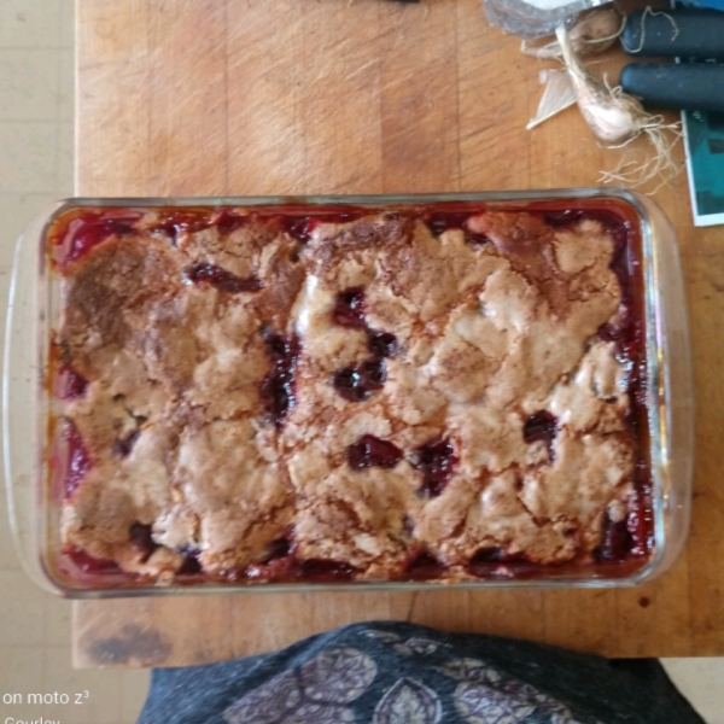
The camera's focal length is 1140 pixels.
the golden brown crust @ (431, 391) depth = 53.3 cm
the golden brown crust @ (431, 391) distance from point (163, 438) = 12.7 cm
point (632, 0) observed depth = 58.8 cm
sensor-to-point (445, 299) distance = 53.5 cm
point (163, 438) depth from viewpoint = 53.0 cm
